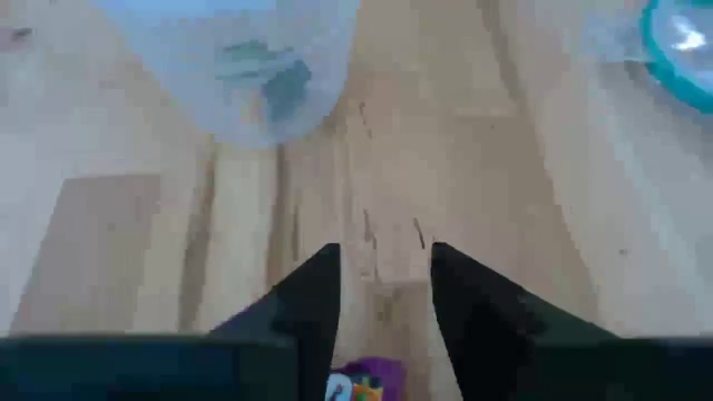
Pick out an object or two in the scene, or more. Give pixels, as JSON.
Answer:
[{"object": "purple wrapper", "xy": [359, 382]}]

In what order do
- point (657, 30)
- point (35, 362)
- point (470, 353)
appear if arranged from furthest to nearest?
1. point (657, 30)
2. point (470, 353)
3. point (35, 362)

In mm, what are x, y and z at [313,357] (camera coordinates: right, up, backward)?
(-8, -28, -66)

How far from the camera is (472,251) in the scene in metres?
0.136

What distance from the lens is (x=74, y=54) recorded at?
186mm

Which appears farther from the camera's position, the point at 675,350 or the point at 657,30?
the point at 657,30

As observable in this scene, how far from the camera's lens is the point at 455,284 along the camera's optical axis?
87mm

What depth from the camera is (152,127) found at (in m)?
0.164

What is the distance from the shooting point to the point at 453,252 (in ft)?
0.320

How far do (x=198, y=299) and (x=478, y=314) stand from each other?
0.320 ft

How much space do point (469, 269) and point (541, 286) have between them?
0.202 feet

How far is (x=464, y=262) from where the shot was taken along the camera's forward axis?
90 mm

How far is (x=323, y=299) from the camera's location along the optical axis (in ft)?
0.243

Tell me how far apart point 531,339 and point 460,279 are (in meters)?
0.026

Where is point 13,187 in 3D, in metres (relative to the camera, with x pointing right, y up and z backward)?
(-0.141, 0.006, -0.147)

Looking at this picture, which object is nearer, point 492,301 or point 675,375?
point 675,375

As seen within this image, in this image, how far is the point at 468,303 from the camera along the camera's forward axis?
0.262 ft
